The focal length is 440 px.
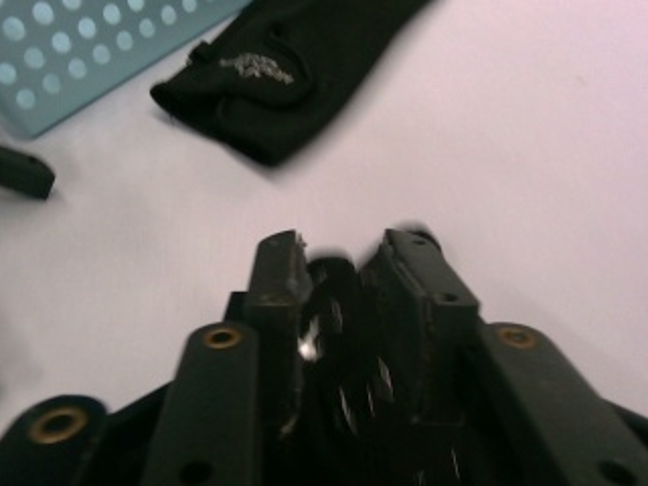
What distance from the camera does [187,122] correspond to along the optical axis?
0.732 feet

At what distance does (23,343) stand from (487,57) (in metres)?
0.255

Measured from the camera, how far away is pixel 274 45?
0.758 feet

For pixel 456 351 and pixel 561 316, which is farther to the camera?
pixel 561 316

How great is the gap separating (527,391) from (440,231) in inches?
4.88

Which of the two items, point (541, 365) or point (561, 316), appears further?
point (561, 316)

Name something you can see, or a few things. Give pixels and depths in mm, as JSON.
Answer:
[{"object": "basket", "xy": [47, 51], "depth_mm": 207}]

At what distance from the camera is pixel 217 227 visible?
19.0 centimetres

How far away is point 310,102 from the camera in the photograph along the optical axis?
22.1 centimetres

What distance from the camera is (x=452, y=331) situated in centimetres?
7.9

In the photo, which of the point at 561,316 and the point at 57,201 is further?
the point at 57,201

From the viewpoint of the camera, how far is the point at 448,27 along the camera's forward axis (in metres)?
0.249

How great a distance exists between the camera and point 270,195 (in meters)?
0.197

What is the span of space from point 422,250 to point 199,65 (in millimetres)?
183

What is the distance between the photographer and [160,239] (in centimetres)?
18.8

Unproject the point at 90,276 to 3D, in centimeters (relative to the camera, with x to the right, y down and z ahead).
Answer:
(-9.9, 1.4, 18.1)

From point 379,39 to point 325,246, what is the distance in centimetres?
13.4

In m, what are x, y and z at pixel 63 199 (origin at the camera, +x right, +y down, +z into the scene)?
(-0.124, -0.021, 0.203)
